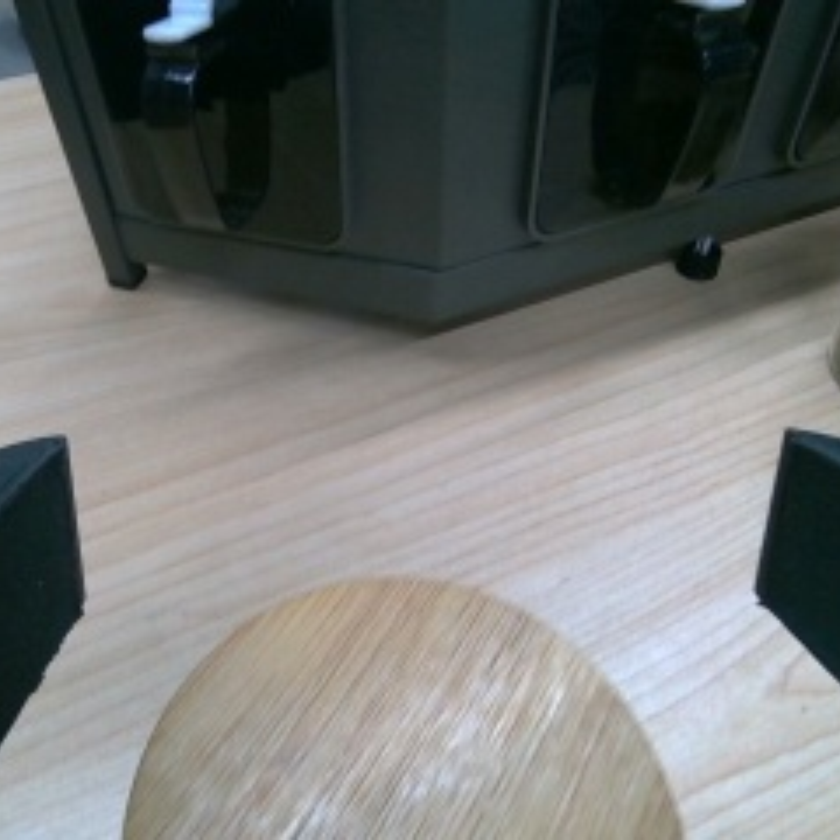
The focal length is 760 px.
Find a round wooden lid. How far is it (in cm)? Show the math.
Location: (404, 719)
Opposite edges: (166, 708), (628, 708)
Span in the image = 628 - 166 = 462 px
Physical span ≈ 6.0 cm
Depth = focal length * physical span / span in the image = 760 * 6.0 / 462 = 9.9 cm
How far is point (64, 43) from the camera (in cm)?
23.5
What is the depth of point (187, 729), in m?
0.10
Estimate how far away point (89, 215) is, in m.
0.28
